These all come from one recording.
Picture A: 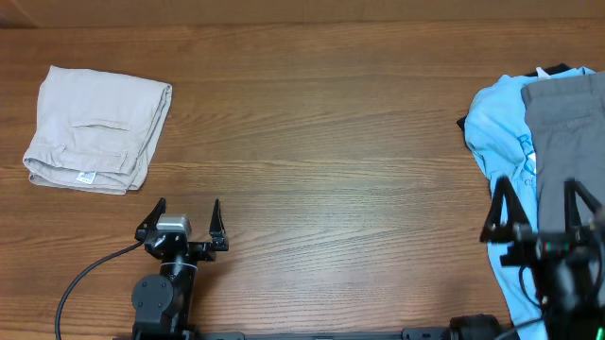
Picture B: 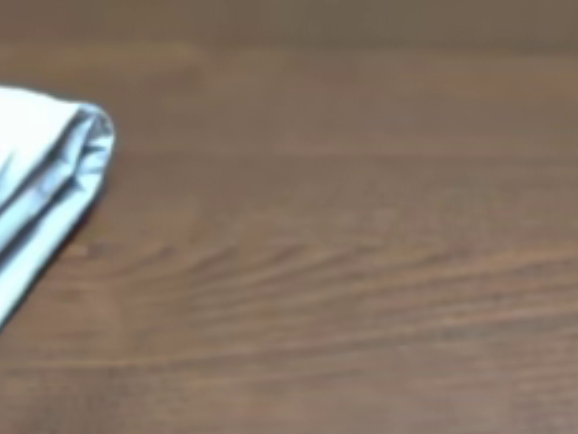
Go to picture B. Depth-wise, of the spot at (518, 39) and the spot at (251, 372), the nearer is the spot at (251, 372).
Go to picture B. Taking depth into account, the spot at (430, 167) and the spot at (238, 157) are 0.109 meters apart.
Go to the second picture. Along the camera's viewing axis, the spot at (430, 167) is 0.462 meters out.
